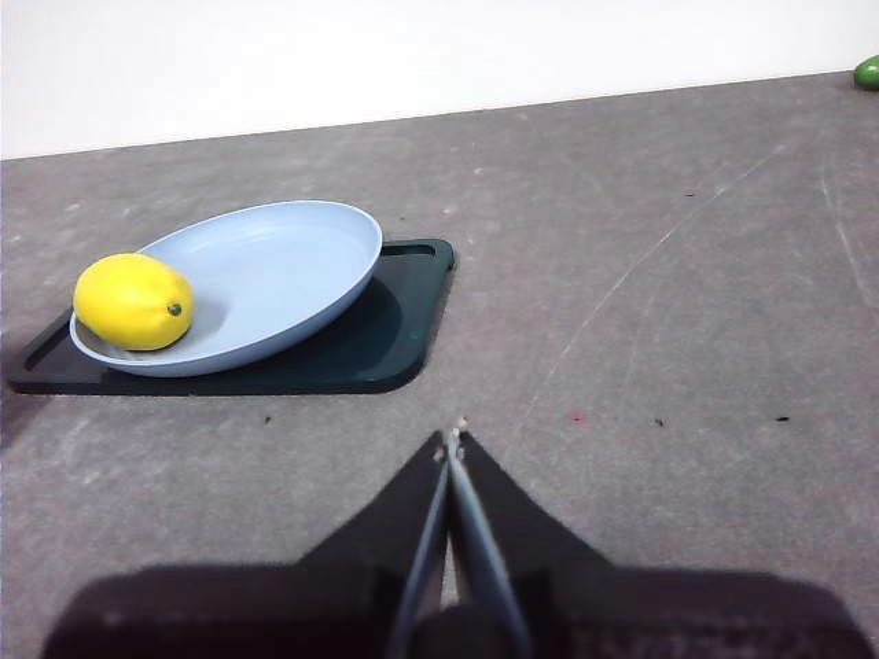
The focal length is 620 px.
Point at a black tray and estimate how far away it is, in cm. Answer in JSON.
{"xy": [371, 350], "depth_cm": 35.7}
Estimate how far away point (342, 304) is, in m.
0.358
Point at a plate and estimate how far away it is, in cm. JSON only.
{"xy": [272, 271], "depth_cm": 44.3}
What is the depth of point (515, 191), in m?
0.530
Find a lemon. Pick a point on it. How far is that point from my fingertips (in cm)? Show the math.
Where the fingertips would meet: at (455, 476), depth ~ 12.3 cm
Lemon: at (132, 298), depth ~ 35.2 cm
Forward = object depth - fingertip depth = 35.2 - 12.3 = 22.9 cm
Right of the fingertips ~ -18.1 cm
Down from the fingertips ~ -4.6 cm
Total distance = sqrt(forward**2 + right**2 + down**2) = sqrt(22.9**2 + (-18.1)**2 + (-4.6)**2) = 29.5 cm
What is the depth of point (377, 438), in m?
0.306
